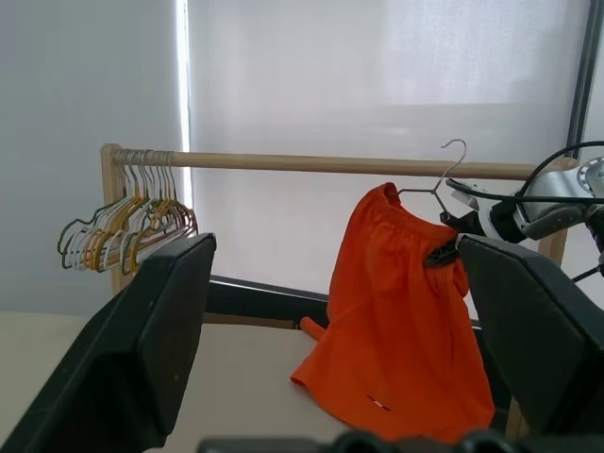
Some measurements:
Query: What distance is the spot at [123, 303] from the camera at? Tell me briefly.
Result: About 6.8 centimeters from the camera.
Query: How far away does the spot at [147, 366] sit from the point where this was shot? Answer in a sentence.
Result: I'd estimate 6.4 centimeters.
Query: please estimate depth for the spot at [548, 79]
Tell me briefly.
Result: Around 98.8 centimeters.
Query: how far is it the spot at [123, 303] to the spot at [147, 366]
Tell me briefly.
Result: Estimated: 1.2 centimeters.
